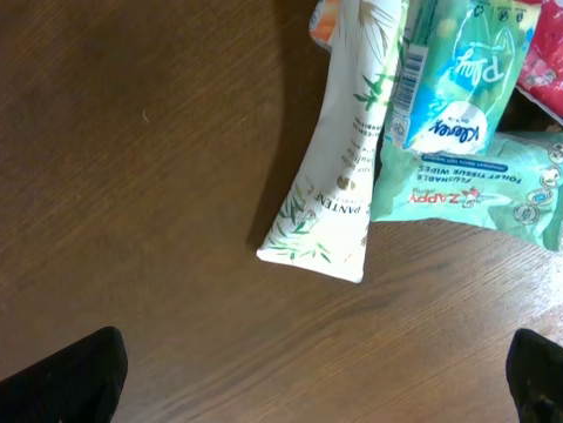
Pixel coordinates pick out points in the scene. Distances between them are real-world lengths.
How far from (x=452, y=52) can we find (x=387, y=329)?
199 millimetres

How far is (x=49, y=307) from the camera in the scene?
1.032ft

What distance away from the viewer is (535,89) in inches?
7.78

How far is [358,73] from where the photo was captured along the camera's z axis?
0.193 metres

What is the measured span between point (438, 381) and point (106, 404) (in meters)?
0.272

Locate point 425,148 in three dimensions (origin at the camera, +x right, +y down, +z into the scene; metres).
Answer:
(0.077, -0.033, 0.197)

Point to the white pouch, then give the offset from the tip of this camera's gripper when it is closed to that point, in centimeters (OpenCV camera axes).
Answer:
(332, 153), offset (2.3, -6.9, 13.0)

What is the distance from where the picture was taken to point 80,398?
0.273ft

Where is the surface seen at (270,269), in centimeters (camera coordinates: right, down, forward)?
(-0.8, 4.3, 28.5)

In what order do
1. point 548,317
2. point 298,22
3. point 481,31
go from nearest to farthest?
point 481,31 → point 298,22 → point 548,317

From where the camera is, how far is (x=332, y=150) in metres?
0.225

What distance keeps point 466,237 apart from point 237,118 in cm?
18.2

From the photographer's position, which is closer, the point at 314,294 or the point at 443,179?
the point at 443,179

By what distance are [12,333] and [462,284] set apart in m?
0.357

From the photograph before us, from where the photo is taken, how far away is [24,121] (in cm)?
28.5

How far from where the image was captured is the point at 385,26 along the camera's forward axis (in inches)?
6.97

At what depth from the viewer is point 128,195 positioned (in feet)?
0.941

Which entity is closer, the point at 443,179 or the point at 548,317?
the point at 443,179
